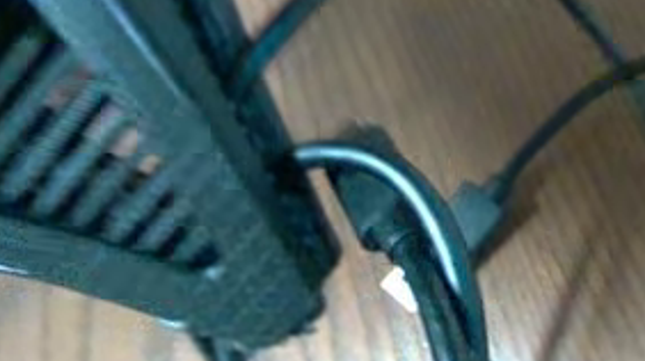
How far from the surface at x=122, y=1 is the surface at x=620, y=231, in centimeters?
It's about 14.8 centimeters.
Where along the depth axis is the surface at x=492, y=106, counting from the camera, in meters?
It's roughly 0.224 meters from the lens.
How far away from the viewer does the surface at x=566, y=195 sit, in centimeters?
Roughly 20.3 centimeters from the viewpoint.
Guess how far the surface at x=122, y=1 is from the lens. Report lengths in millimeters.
It's roughly 93 millimeters from the lens.
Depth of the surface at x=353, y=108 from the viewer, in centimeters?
It's about 24.7 centimeters away.
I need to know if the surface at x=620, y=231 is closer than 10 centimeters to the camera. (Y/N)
N
